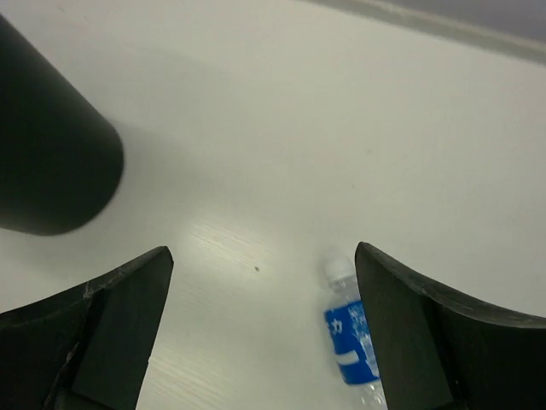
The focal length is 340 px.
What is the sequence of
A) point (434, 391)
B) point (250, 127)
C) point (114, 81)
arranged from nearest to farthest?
point (434, 391), point (250, 127), point (114, 81)

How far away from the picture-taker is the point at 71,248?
402mm

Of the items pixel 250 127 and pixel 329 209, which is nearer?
pixel 329 209

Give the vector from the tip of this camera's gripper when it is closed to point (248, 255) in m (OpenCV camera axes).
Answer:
(-0.024, 0.035, 0.233)

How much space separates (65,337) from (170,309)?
1.041 ft

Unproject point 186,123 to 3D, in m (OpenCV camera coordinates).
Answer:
(-0.114, -0.108, 0.433)

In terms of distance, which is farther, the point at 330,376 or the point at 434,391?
the point at 330,376

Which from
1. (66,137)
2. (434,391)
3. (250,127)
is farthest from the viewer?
(250,127)

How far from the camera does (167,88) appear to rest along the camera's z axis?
0.450 m

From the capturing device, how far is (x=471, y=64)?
424mm

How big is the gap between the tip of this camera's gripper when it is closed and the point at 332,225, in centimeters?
24.4

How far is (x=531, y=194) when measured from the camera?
37.4 centimetres

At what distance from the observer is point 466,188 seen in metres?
0.382

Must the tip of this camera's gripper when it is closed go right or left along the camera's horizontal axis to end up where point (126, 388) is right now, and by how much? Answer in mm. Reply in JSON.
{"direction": "left", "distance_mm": 41}

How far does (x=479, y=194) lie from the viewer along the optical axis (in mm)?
379

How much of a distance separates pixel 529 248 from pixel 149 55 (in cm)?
52.7

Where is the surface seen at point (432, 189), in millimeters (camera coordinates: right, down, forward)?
(180, -21, 385)

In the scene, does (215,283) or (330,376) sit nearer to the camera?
(330,376)

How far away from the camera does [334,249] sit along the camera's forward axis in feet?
1.233

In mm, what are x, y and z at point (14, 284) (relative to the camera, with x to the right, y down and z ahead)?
(-309, 92, 397)

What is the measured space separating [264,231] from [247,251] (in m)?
0.029

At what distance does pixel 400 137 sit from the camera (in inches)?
15.94

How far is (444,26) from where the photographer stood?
1.454 feet

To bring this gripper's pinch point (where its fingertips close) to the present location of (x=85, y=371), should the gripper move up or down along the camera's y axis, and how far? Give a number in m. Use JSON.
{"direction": "down", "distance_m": 0.022}

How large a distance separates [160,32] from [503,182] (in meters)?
0.487

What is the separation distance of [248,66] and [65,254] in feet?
1.083

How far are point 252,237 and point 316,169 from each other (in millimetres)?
111
